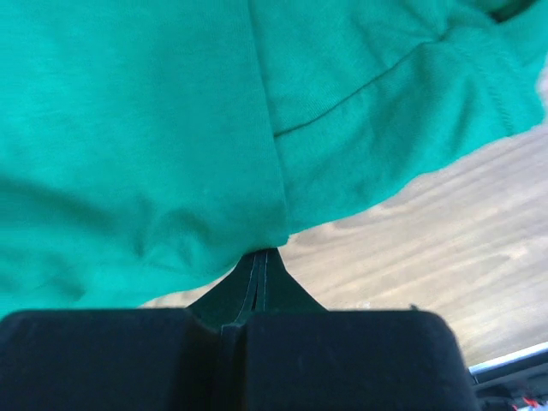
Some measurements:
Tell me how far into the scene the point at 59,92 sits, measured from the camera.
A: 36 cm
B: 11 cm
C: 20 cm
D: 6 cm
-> B
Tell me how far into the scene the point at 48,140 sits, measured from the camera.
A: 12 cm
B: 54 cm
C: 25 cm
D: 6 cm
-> A
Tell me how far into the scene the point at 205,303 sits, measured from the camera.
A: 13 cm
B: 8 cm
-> B
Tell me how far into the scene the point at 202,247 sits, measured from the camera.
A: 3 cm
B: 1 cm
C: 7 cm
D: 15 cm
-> D
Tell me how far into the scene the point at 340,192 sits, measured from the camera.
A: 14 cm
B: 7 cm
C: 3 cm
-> A
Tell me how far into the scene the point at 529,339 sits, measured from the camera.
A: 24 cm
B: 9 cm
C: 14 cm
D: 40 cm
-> A
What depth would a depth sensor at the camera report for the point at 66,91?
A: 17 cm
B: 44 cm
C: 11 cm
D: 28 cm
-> C
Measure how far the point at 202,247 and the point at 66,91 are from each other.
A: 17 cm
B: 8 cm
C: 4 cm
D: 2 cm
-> B
